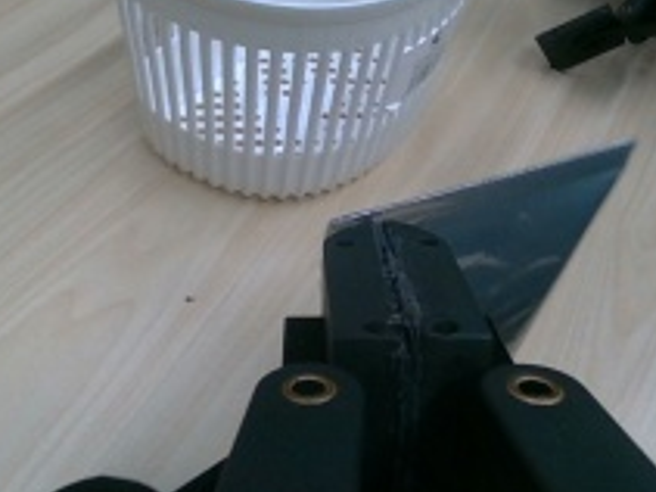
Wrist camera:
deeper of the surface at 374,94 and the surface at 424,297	The surface at 374,94.
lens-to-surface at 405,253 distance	11.4 centimeters.
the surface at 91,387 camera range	23.1 centimeters.
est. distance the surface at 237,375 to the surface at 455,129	16.8 centimeters.
